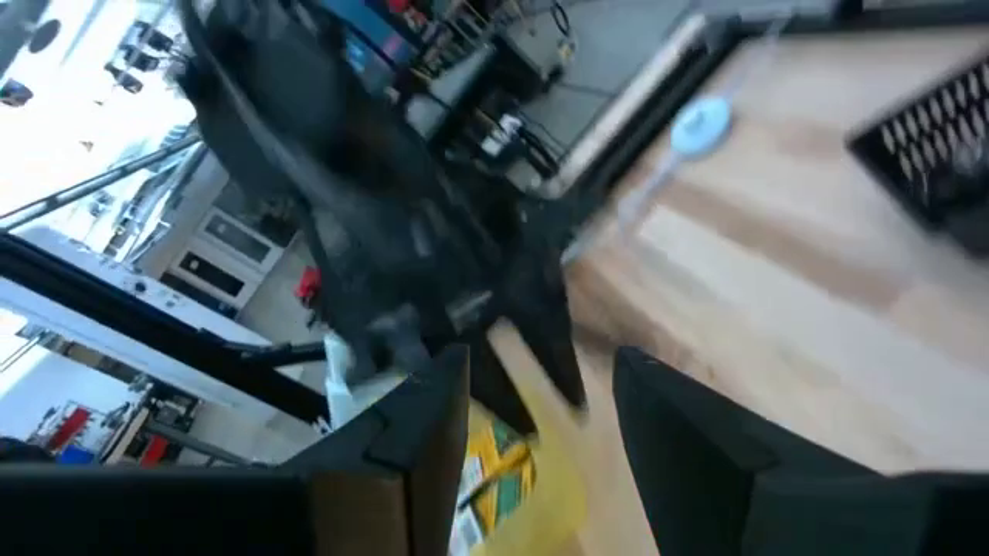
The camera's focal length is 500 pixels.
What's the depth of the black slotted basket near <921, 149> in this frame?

approx. 332 millimeters

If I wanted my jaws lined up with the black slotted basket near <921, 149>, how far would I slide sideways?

275 millimeters to the right

